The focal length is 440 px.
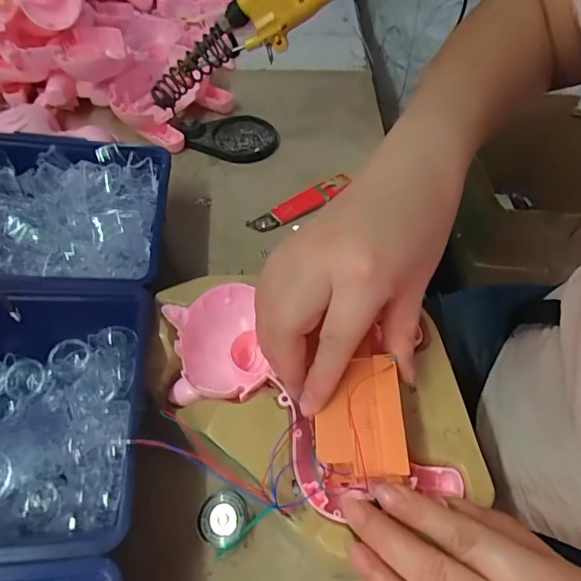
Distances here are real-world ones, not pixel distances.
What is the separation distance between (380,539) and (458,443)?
3.10 inches

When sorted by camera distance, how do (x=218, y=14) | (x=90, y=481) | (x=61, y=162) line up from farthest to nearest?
(x=218, y=14)
(x=61, y=162)
(x=90, y=481)

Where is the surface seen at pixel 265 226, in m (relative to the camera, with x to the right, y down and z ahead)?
(-0.022, -0.055, 0.382)

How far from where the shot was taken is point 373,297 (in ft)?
0.644

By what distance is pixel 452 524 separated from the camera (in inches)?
7.50

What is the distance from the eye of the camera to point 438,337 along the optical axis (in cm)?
27.8

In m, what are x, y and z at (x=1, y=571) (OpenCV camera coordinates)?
(-0.119, 0.116, 0.182)

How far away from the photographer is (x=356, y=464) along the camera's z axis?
0.207 meters

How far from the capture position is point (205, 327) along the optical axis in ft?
0.910

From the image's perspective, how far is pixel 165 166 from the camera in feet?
1.123

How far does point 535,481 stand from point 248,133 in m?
0.386

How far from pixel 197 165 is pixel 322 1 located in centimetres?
17.9

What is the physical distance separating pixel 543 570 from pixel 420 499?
5.1 centimetres

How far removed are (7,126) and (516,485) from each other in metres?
0.510

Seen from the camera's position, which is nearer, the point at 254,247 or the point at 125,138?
the point at 254,247

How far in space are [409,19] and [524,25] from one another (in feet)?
1.579

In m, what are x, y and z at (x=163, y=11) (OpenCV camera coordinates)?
(-0.151, -0.332, 0.525)

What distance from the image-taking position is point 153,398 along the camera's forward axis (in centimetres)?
26.3

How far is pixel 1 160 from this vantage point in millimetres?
337

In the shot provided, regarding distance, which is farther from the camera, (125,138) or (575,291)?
(125,138)

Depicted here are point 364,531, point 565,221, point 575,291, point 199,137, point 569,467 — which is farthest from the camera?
point 565,221

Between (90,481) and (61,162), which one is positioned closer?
(90,481)

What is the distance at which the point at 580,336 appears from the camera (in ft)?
0.925
